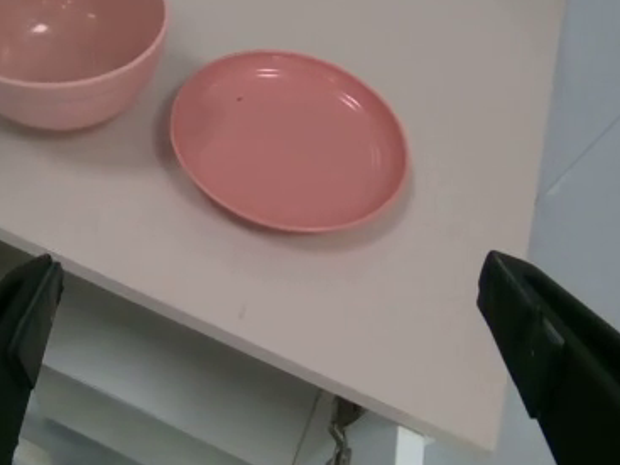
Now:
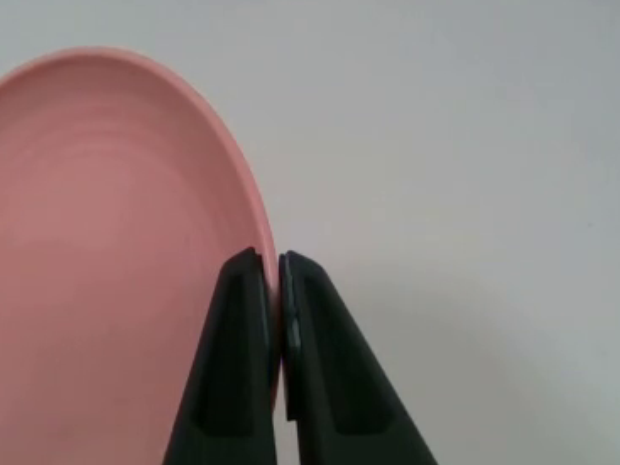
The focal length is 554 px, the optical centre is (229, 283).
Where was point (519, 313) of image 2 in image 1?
[405, 186]
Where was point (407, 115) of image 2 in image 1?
[361, 39]
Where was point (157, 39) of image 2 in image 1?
out of view
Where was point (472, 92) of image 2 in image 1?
[411, 38]
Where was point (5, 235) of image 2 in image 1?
out of view
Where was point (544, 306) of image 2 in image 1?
[423, 187]
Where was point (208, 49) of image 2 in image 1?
out of view
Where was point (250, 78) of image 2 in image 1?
out of view
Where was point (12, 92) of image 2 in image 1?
out of view
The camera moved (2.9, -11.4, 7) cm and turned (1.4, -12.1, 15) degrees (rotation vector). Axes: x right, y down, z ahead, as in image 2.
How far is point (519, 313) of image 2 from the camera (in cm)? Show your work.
Same point in image 1: (405, 186)
Lens distortion: small
Without the rotation = (405, 186) rotated by (-1.4, 12.1, -15) degrees = (509, 130)
Disparity in y = 130 − 313 = -183 px
Pixels from centre = 130 − 283 = -153 px
Depth = (focal length × move down − pixels from centre × move ahead) ÷ disparity = (554 × (-11.4) − (-153) × 7) ÷ (-183) = (-6315.6 − (-1071)) ÷ (-183) = -5244.6 ÷ (-183) = 28.7 cm
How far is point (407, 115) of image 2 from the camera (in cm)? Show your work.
Same point in image 1: (361, 39)
Lens distortion: small
Without the rotation = (361, 39) rotated by (-1.4, 12.1, -15) degrees = (417, -3)
Disparity in y = -3 − 115 = -118 px
Pixels from centre = -3 − 283 = -286 px
Depth = (focal length × move down − pixels from centre × move ahead) ÷ disparity = (554 × (-11.4) − (-286) × 7) ÷ (-118) = (-6315.6 − (-2002)) ÷ (-118) = -4313.6 ÷ (-118) = 36.6 cm
